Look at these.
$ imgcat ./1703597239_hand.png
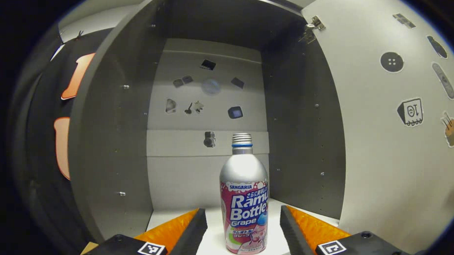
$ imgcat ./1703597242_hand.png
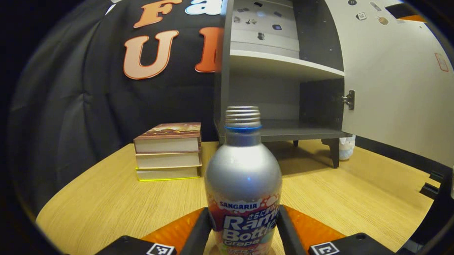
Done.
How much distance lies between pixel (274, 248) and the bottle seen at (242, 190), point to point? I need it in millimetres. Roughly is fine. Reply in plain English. Somewhere around 163 mm.
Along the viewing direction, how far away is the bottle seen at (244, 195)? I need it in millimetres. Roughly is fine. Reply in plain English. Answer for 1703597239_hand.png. It's 168 mm away.
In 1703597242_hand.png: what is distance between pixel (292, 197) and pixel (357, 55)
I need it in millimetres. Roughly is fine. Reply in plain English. 449 mm or so.
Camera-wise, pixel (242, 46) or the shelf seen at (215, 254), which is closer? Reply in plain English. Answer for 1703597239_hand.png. It looks like the shelf seen at (215, 254) is nearer.
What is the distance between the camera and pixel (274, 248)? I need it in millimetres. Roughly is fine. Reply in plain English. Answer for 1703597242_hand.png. I'd estimate 148 mm.
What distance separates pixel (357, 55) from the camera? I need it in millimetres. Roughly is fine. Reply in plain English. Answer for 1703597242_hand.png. 272 mm.
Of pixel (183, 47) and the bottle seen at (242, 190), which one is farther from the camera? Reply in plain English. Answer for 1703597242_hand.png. It would be pixel (183, 47).
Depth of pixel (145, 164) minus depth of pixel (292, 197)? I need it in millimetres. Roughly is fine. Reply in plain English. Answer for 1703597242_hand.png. 83 mm behind.
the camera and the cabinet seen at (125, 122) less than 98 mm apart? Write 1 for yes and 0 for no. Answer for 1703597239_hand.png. 0
